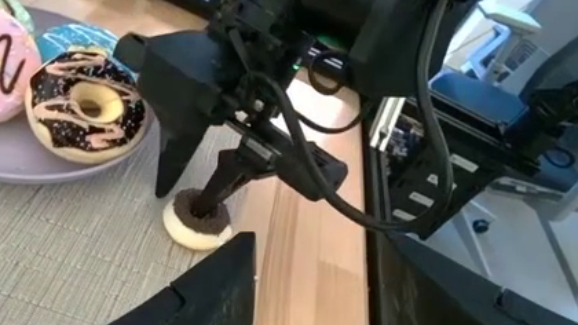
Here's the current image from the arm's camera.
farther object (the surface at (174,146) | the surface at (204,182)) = The surface at (204,182)
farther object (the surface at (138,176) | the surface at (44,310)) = The surface at (138,176)
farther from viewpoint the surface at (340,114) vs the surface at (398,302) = The surface at (340,114)
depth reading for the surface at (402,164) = 66.2 cm
